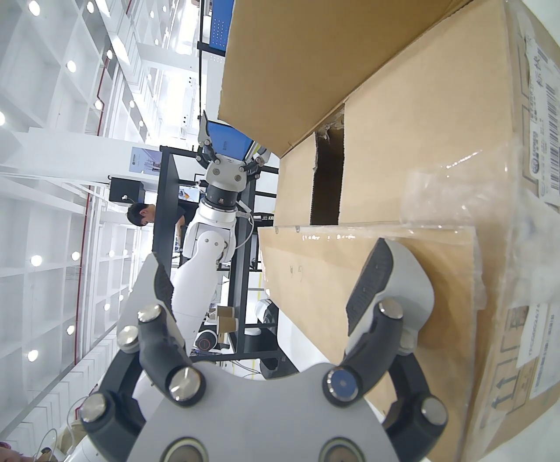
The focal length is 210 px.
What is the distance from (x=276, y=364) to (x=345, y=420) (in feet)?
4.626

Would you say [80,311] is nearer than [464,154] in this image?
No

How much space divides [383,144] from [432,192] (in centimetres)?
6.2

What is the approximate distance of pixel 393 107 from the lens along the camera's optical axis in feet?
0.477

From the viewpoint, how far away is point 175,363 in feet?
0.208

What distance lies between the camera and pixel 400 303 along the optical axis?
0.255 feet

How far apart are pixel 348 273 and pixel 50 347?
5.417 meters

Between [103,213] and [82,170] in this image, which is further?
[103,213]

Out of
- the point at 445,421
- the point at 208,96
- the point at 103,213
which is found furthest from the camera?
the point at 103,213

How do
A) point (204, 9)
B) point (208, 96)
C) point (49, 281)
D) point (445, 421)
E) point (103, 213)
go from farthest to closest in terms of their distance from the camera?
point (103, 213) > point (49, 281) > point (208, 96) > point (204, 9) > point (445, 421)

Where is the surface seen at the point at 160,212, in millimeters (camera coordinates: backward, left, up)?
(-753, 411, 70)

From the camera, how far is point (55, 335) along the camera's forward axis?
3.502 meters

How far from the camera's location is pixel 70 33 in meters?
2.954

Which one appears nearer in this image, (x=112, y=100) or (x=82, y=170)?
(x=82, y=170)

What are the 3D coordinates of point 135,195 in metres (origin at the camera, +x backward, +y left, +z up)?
(-3.214, 2.153, 0.564)

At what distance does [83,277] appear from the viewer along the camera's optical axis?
4.085 metres

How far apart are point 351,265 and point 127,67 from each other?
20.546ft

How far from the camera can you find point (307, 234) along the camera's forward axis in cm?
19.9

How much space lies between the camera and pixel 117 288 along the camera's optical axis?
4.836m

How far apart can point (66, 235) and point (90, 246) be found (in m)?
0.476

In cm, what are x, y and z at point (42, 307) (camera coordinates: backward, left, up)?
(-325.2, 381.9, -120.9)

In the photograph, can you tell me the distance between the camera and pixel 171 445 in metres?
0.046

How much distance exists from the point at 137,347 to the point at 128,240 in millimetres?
5969
